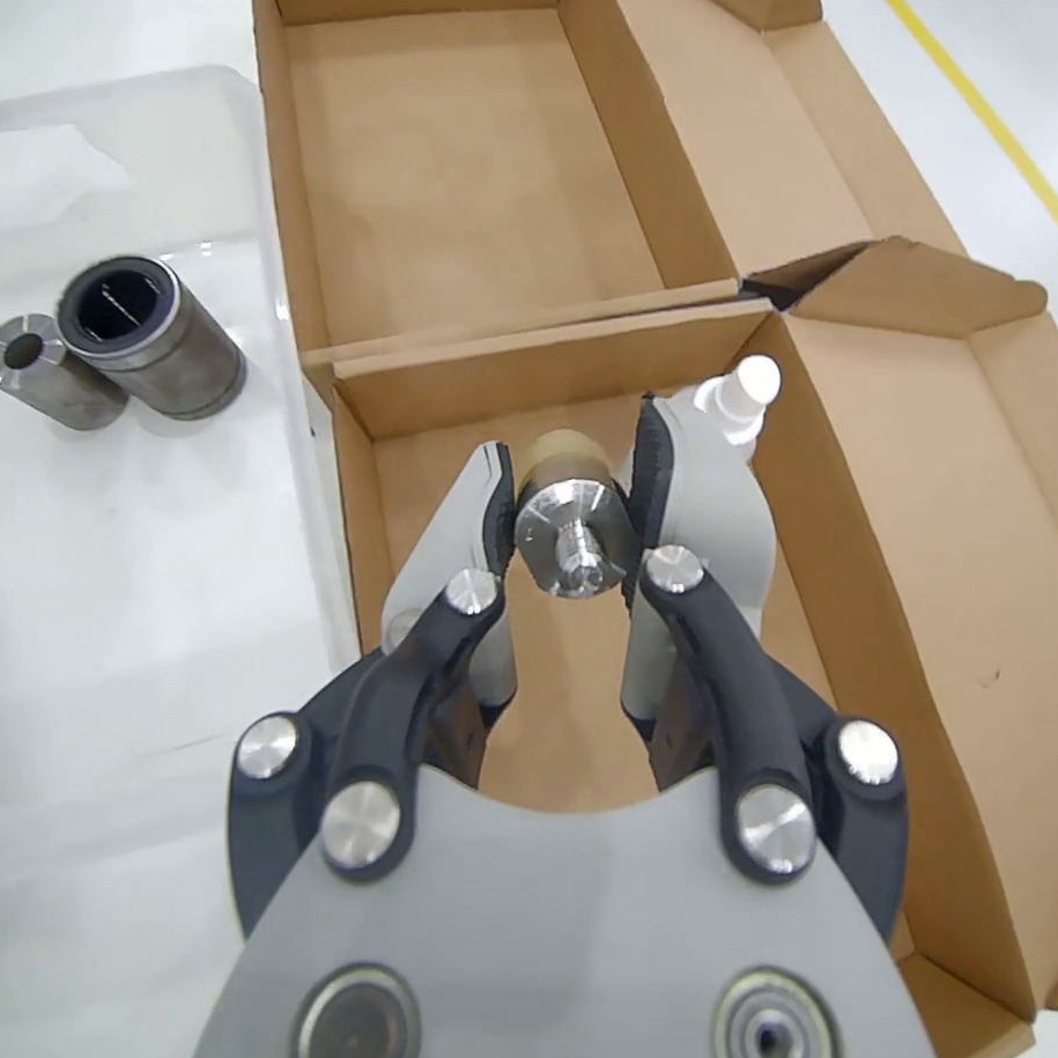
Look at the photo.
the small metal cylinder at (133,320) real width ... 4.7 centimeters
